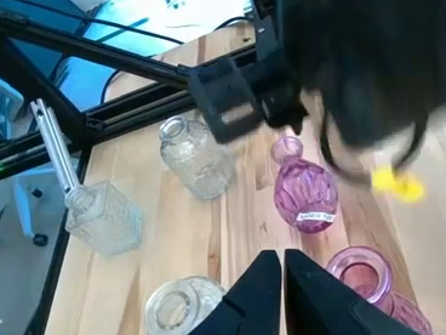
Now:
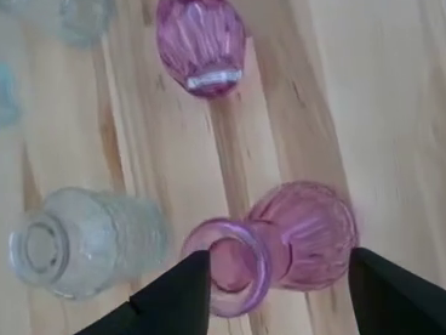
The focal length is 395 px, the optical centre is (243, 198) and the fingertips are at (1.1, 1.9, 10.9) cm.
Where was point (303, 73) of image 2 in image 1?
[379, 226]
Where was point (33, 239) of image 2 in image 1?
[168, 304]
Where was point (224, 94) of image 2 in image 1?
[317, 231]
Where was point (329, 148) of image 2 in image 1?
[400, 276]
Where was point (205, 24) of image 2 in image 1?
[314, 181]
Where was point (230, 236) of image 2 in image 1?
[363, 261]
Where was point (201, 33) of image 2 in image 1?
[311, 185]
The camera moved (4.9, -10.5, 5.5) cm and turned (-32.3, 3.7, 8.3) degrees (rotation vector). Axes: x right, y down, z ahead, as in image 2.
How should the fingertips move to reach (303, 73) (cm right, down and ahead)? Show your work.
Same point in image 1: (379, 226)
Lens distortion: small
Corrected for the turn = (379, 226) rotated by (32.3, -3.7, -8.3) degrees = (353, -34)
Shift in y = -34 − 73 = -107 px
Pixels from centre = -34 − 198 = -232 px
Depth = (focal length × move down − pixels from centre × move ahead) ÷ shift = (395 × (-10.5) − (-232) × 5.5) ÷ (-107) = (-4147.5 − (-1276)) ÷ (-107) = -2871.5 ÷ (-107) = 26.8 cm
Right of the camera = (x − centre x) × depth ÷ focal length = (303 − 243) × 26.8 ÷ 395 = 4.1 cm
Down from the camera = (y − centre y) × depth ÷ focal length = (73 − 198) × 26.8 ÷ 395 = -8.5 cm
Offset = (right, down, depth) − fingertips = (4.1, -8.5, 26.8) − (1.1, 1.9, 10.9) = (3.0, -10.4, 15.9) cm
Between the fingers? no
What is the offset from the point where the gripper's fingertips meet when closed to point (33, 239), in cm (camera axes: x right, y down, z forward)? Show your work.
Same point in image 1: (168, 304)
Lens distortion: small
Corrected for the turn = (168, 304) rotated by (32.3, -3.7, -8.3) degrees = (140, 88)
Shift in y = 88 − 239 = -151 px
Pixels from centre = 88 − 198 = -110 px
Depth = (focal length × move down − pixels from centre × move ahead) ÷ shift = (395 × (-10.5) − (-110) × 5.5) ÷ (-151) = (-4147.5 − (-605)) ÷ (-151) = -3542.5 ÷ (-151) = 23.5 cm
Right of the camera ≈ -12.7 cm
Down from the camera ≈ 2.5 cm
Offset = (right, down, depth) − fingertips = (-12.7, 2.5, 23.5) − (1.1, 1.9, 10.9) = (-13.8, 0.6, 12.6) cm
Between the fingers? no
